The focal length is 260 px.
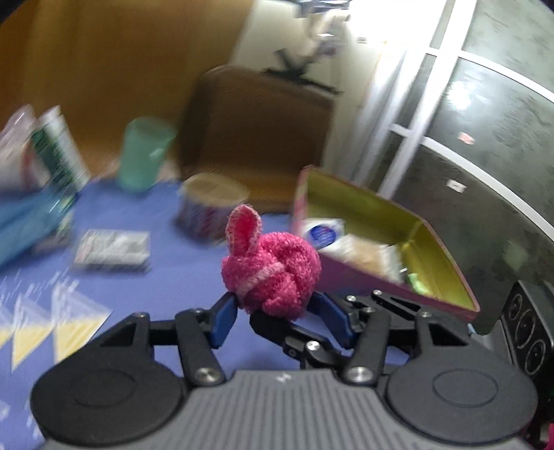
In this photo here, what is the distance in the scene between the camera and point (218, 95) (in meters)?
0.42

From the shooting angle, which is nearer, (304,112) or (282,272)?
(282,272)

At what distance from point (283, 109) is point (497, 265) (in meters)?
0.58

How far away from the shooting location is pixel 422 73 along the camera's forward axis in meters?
0.53

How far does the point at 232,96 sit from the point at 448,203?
1.716ft

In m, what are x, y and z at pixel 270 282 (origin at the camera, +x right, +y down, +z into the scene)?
(-0.007, 0.023, 0.129)

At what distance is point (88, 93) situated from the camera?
0.967 ft

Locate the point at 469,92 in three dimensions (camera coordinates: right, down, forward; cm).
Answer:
(44.1, -34.5, 41.9)

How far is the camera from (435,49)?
0.48 m

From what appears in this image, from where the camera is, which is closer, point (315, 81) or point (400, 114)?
point (315, 81)

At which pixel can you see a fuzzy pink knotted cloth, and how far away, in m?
(273, 273), 0.130 m

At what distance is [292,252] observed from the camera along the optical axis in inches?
5.48

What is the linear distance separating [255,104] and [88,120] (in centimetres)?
32.8

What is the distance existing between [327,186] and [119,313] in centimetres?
45.0

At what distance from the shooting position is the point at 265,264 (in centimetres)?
13.2

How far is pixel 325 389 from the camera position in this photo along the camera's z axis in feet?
0.18

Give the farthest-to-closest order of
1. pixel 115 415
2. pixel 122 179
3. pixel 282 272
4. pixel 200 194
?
pixel 122 179
pixel 200 194
pixel 282 272
pixel 115 415

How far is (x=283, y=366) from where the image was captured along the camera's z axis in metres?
0.21
